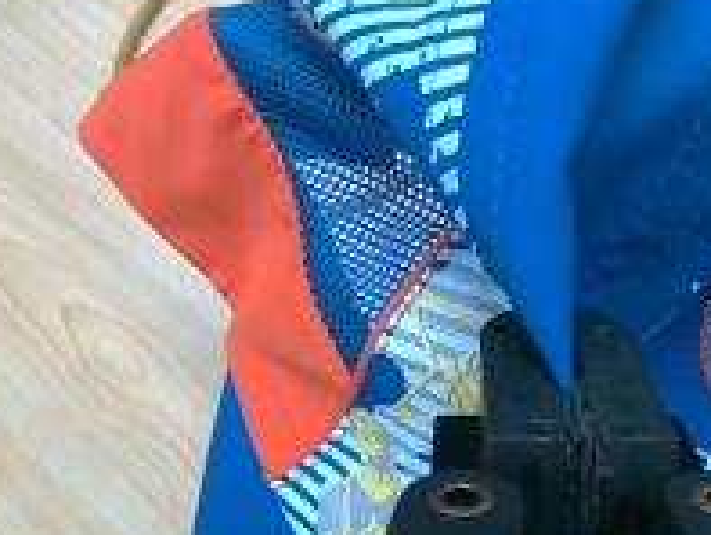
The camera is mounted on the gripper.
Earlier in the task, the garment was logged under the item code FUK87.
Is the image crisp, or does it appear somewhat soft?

The image appears somewhat soft, with fine details slightly blurred.

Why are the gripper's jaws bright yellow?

The gripper's jaws are not bright yellow; they are black.

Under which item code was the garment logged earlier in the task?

Item code FUK87.

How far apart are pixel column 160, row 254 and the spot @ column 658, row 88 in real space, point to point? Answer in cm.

Approximately 24.7 cm

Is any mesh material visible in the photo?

Yes, a section of mesh material is visible.

